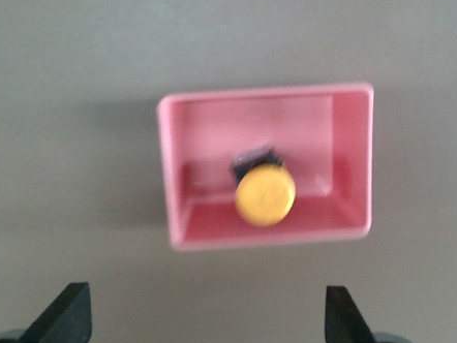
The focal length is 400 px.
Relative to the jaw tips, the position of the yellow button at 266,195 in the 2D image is higher.
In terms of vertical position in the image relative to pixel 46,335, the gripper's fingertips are further up.
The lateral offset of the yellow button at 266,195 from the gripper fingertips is 3.0 centimetres right.
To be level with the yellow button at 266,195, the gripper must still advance 10.6 centimetres.
